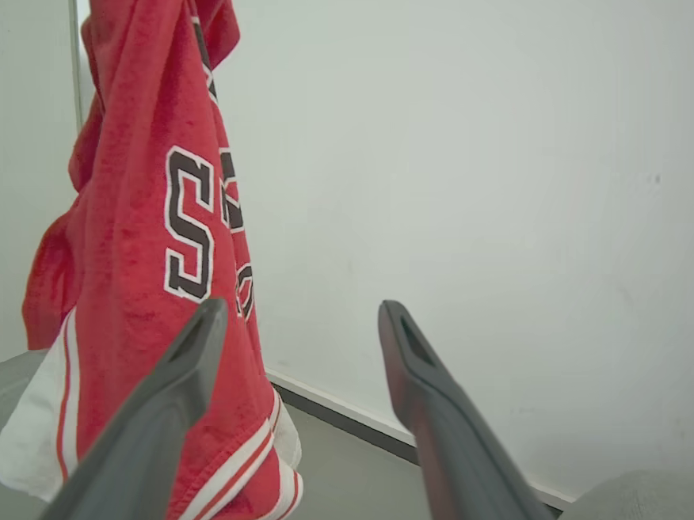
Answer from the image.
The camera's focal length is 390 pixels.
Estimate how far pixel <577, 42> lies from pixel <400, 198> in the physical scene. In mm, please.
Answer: 308 millimetres
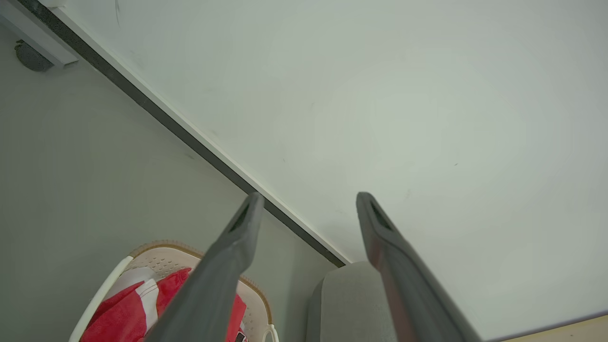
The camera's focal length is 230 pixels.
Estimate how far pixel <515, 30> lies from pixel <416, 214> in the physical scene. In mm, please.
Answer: 570 millimetres
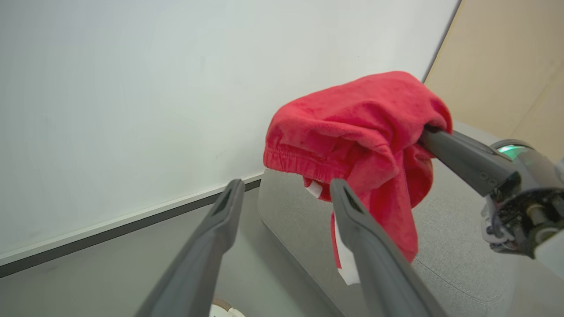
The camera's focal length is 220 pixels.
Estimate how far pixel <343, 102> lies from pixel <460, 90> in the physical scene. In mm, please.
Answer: 1530 millimetres
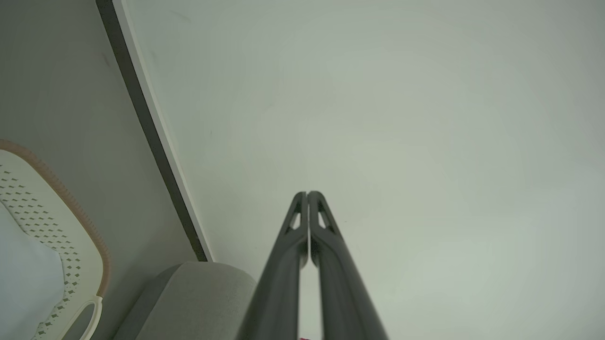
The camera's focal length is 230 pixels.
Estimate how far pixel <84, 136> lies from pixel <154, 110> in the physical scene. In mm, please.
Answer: 181 millimetres
